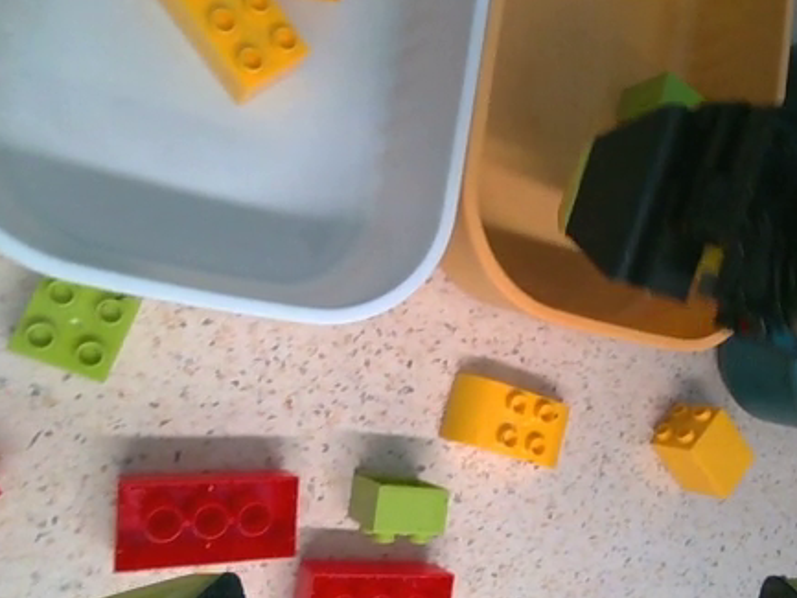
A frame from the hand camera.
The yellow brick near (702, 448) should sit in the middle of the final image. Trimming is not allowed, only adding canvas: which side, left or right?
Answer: Right
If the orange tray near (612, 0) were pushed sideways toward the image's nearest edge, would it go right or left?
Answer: Right
